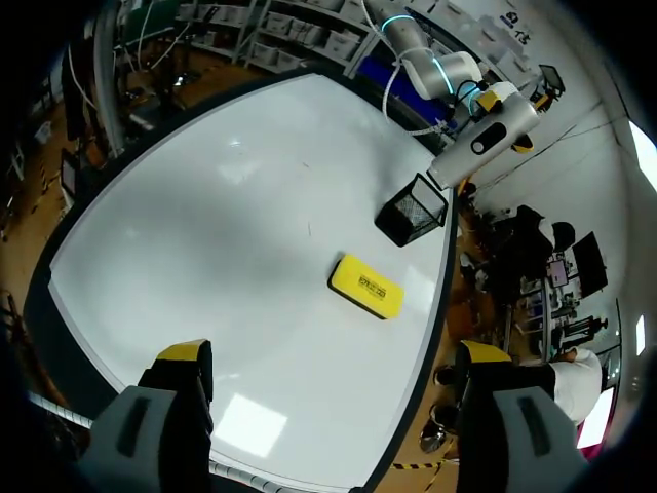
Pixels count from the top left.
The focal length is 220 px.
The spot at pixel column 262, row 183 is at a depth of 30.7 centimeters.
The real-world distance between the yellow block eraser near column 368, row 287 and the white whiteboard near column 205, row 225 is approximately 23.3 centimeters.
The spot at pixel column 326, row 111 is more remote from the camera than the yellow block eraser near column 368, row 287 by 16.9 centimeters.
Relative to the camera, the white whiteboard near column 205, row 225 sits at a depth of 24.7 centimeters.
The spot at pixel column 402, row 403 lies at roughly 26.7 centimeters from the camera.
